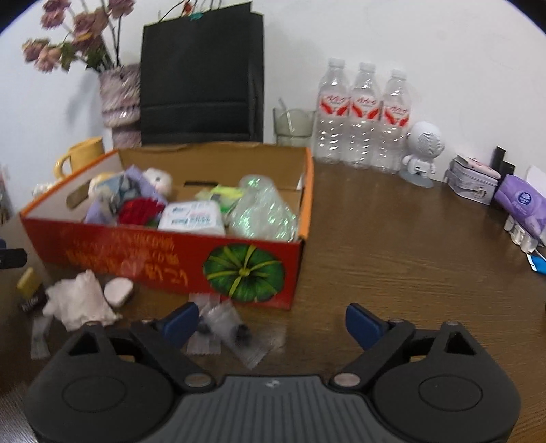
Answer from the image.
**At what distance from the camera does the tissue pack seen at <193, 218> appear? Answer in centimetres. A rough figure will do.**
22 cm.

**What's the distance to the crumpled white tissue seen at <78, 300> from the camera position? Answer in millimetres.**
156 mm.

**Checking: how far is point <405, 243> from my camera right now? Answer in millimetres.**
284 mm.

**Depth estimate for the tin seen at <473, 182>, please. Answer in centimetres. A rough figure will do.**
41 cm.

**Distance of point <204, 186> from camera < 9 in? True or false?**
False.

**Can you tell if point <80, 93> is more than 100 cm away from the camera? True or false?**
False.

